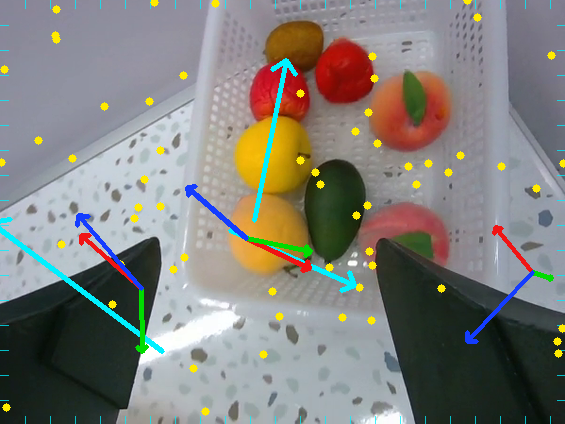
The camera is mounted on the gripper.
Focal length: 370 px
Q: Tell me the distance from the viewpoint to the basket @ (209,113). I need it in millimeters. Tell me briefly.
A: Somewhere near 357 millimeters.
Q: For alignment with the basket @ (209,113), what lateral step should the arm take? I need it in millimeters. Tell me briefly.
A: Best guess: 58 millimeters to the left.
